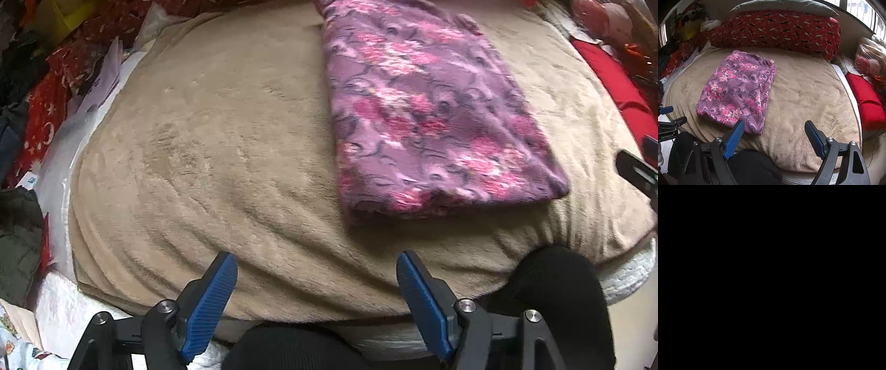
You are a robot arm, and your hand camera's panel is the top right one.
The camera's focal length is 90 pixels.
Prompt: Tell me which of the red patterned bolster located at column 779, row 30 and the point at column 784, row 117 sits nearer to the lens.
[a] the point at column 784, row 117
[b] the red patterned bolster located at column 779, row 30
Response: a

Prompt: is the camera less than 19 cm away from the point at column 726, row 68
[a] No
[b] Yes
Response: a

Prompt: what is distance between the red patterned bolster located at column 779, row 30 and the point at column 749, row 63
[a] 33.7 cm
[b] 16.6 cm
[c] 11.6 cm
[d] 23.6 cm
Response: a

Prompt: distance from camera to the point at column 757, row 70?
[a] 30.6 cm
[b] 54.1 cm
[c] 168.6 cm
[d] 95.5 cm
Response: a

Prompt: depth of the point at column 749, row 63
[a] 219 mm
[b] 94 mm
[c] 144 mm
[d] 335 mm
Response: d

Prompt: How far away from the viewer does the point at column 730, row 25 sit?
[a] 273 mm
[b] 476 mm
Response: b

